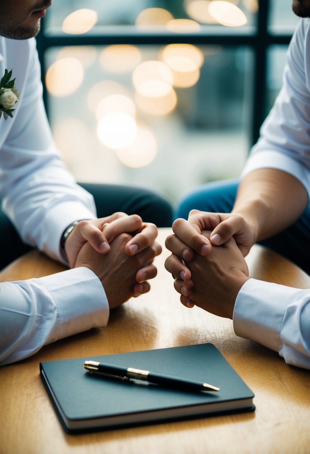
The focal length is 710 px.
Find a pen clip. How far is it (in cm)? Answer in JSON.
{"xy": [107, 374], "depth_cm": 72.4}
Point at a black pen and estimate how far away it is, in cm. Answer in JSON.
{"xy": [146, 376], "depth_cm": 71.0}
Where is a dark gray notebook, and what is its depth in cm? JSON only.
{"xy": [140, 396], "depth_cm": 69.1}
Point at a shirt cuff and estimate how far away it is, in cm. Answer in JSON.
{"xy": [76, 302], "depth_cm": 84.7}
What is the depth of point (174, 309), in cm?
90.4
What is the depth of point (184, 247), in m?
0.90
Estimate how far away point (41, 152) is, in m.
1.19
